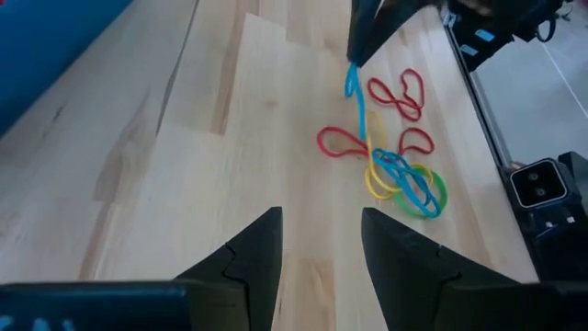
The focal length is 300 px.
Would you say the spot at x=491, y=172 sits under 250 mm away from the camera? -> no
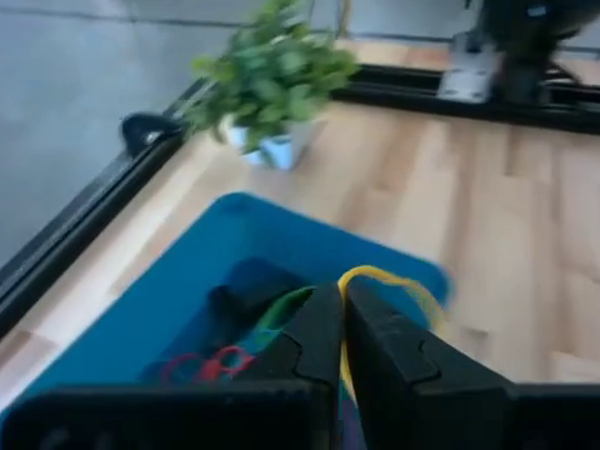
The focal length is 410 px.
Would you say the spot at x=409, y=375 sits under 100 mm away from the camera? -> yes
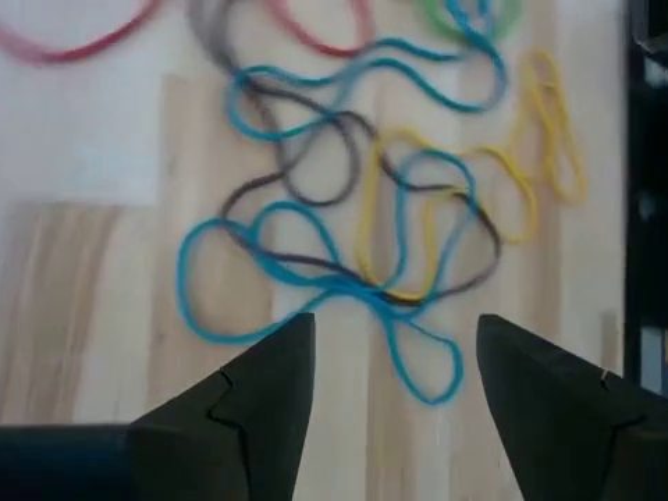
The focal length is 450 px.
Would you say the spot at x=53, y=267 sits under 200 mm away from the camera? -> yes
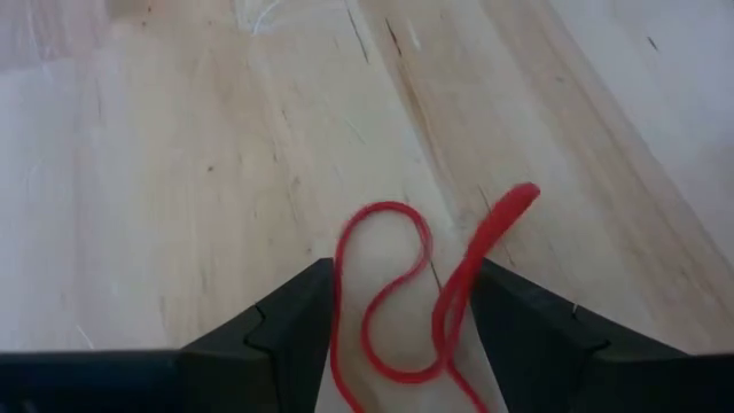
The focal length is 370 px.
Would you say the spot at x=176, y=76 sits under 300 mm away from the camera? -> yes
